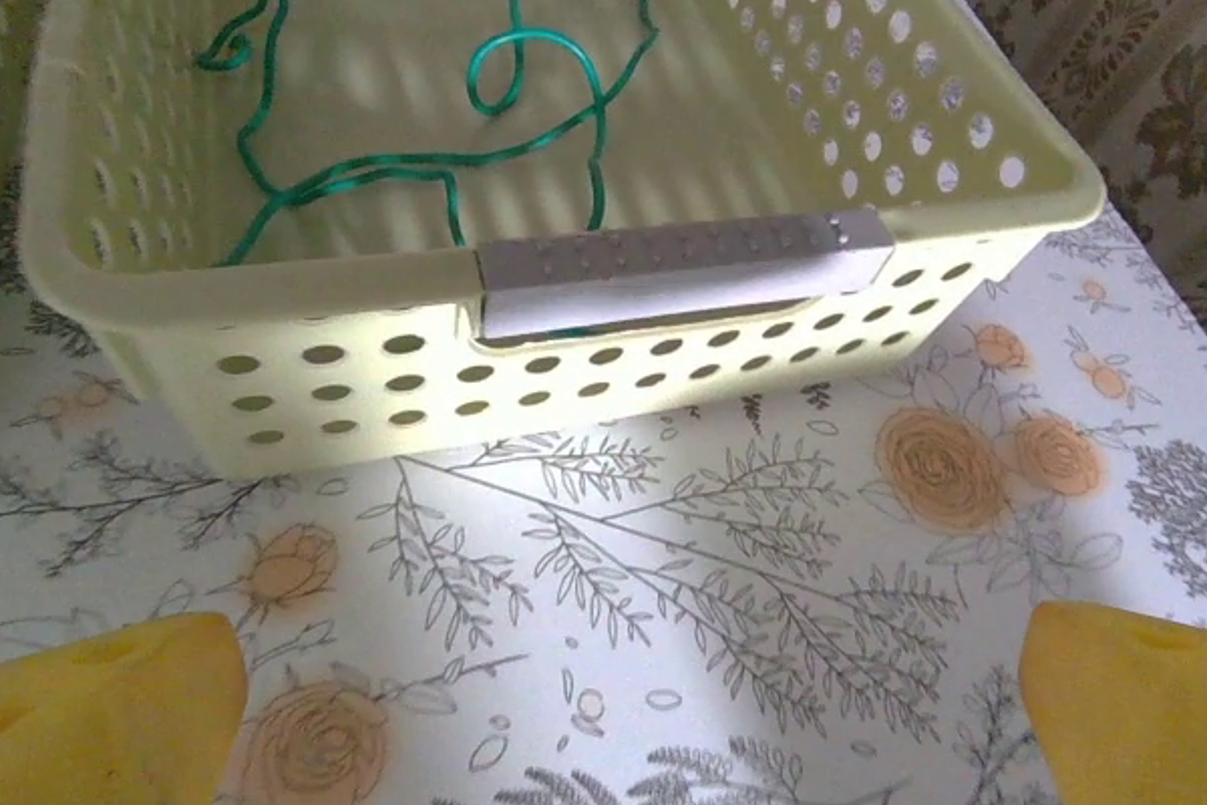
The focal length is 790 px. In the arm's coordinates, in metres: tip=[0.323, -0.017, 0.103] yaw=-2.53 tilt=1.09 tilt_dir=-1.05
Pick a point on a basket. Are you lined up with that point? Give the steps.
Basket: pixel (829, 159)
Going straight down, the gripper lands at: (554, 772)
Error right in the image: about 0.082 m
Error up in the image: about 0.180 m
Image right, in the arm's axes = (cos(yaw), sin(yaw)) = (cos(-2.53), sin(-2.53)) = (-0.819, -0.574)
Image up, in the arm's axes = (-sin(yaw), cos(yaw)) = (0.574, -0.819)
Move = error right * image right + error up * image up = 0.082 * (-0.819, -0.574) + 0.180 * (0.574, -0.819) = (0.036, -0.194) m
New position = tip + move = (0.323, -0.017) + (0.036, -0.194) = (0.359, -0.211) m
Distance to move = sqrt(0.036^2 + (-0.194)^2) = 0.197 m
Lined up (within 0.02 m)? 0.197 >= 0.02, so no
